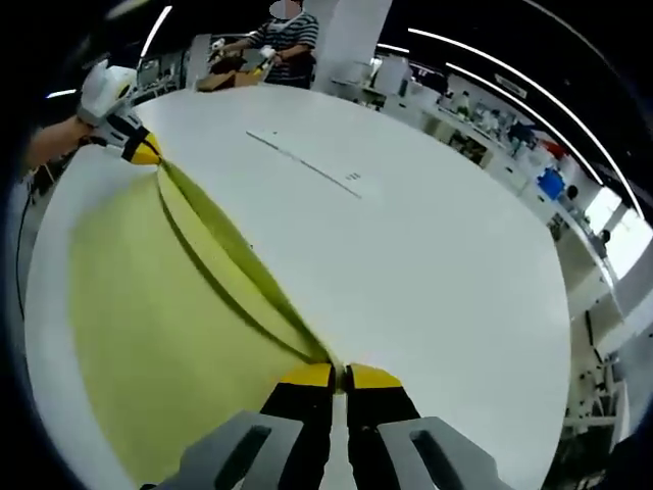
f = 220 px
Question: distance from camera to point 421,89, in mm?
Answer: 1502 millimeters

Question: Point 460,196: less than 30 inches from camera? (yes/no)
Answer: yes

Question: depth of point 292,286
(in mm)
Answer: 167 millimeters

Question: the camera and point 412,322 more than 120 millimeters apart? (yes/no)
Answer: yes

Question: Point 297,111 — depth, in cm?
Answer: 48.7 centimeters

